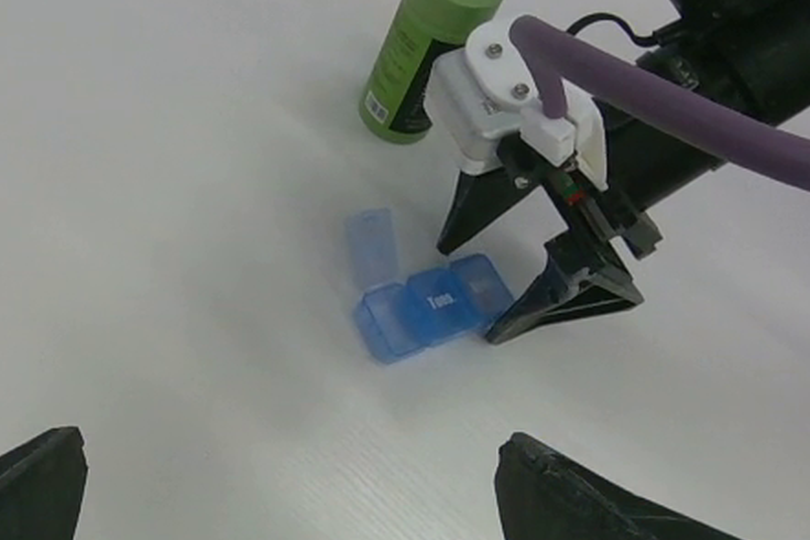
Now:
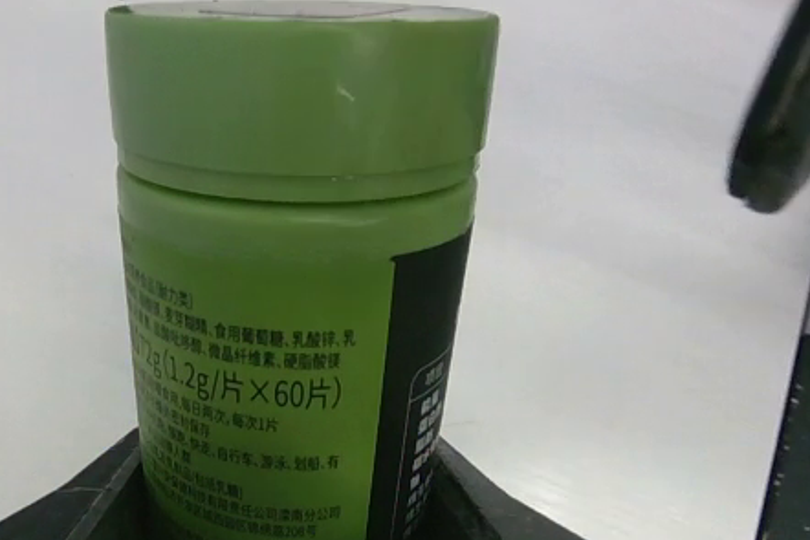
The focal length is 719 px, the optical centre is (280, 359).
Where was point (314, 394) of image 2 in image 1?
moved
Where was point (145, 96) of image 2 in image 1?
moved
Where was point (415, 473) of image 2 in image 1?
on the gripper
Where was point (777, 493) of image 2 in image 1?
out of view
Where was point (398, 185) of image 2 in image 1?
moved
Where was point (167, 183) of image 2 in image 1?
moved
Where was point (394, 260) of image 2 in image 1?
moved
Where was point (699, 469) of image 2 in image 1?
out of view
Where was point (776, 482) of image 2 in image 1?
out of view
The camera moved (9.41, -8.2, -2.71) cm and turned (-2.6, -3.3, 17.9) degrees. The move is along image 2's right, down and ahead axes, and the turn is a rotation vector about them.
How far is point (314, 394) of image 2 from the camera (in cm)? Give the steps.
Match in image 1: it moved, so can't triangulate
Depth: about 9.0 cm
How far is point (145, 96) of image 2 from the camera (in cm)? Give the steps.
Match in image 1: it moved, so can't triangulate
Depth: about 7.9 cm
